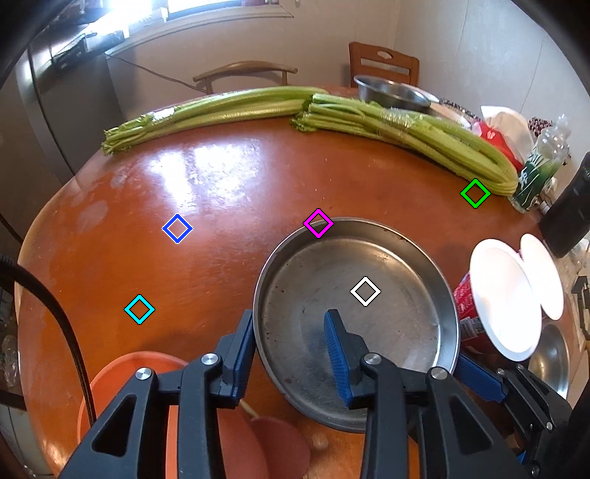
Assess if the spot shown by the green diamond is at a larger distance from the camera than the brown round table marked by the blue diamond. Yes.
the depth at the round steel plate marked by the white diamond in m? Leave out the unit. 0.149
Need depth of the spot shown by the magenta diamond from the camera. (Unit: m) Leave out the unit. 0.155
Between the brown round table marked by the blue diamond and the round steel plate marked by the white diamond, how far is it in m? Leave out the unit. 0.180
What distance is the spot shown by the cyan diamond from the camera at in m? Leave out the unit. 0.157
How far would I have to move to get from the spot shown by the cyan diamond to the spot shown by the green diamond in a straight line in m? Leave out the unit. 0.456
